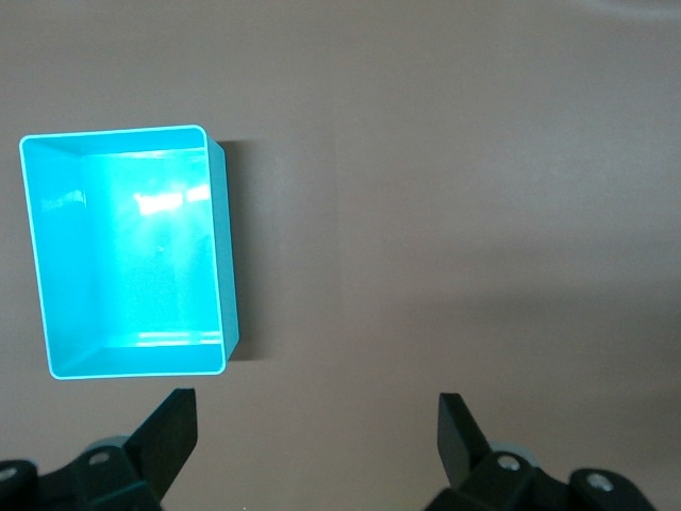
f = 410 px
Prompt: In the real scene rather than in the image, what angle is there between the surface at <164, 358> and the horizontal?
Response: About 84°.

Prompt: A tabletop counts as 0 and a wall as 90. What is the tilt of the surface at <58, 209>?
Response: About 85°.

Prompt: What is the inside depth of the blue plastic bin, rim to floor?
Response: About 3.7 inches.

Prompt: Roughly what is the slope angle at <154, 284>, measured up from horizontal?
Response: About 0°.

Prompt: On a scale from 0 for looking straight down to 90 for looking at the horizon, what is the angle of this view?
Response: About 6°.

